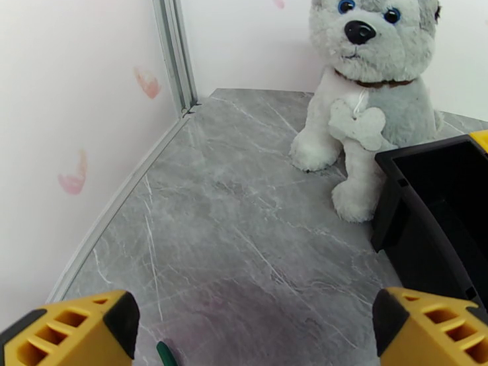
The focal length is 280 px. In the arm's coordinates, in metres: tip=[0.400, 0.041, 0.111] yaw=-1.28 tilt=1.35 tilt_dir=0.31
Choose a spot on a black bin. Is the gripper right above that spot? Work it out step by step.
Black bin: at (450, 222)
Where the gripper would land: (270, 359)
Error right in the picture ≈ 0.186 m
Error up in the picture ≈ 0.099 m
Picture right, in the arm's axes = (cos(yaw), sin(yaw)) = (cos(-1.28), sin(-1.28)) = (0.287, -0.958)
Picture up, in the arm's axes = (-sin(yaw), cos(yaw)) = (0.958, 0.287)
Move = error right · picture right + error up · picture up = 0.186 · (0.287, -0.958) + 0.099 · (0.958, 0.287) = (0.148, -0.150) m
Goal = tip + move = (0.400, 0.041) + (0.148, -0.150) = (0.548, -0.109) m
Distance to move = √(0.148² + (-0.150)²) = 0.211 m
Lined up (within 0.02 m)? 0.211 ≥ 0.02, so no
